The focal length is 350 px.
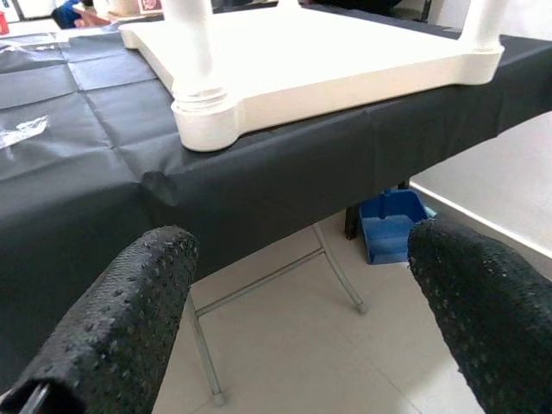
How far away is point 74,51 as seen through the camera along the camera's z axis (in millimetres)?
700

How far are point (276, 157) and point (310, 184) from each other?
5.5cm

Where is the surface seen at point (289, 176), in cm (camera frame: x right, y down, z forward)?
(1.2, -2.5, 35.6)

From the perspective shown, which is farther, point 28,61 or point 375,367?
point 375,367

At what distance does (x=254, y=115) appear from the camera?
1.103 feet

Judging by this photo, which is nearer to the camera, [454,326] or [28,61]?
[454,326]

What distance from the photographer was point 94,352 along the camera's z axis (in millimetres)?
56

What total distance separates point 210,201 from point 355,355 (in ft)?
2.476

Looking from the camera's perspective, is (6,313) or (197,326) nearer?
(6,313)

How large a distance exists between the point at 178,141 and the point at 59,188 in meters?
0.116

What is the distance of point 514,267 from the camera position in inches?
2.71

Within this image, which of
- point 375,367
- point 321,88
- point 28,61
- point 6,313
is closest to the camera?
point 6,313

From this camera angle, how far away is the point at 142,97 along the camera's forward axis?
0.466m

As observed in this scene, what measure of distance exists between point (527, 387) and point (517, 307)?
0.045 feet

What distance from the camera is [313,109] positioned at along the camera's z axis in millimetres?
368

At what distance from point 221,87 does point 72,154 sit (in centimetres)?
16.6

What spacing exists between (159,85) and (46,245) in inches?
12.13

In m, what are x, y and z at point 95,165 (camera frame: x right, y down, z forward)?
(-0.171, -0.033, 0.324)

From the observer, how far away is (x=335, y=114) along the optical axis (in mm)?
375

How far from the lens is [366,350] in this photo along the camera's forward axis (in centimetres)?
91.2

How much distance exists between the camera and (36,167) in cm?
32.5

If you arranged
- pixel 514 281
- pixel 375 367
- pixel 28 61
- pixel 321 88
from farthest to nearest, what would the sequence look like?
pixel 375 367
pixel 28 61
pixel 321 88
pixel 514 281

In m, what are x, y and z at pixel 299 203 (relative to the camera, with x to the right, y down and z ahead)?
(0.024, 0.003, 0.379)
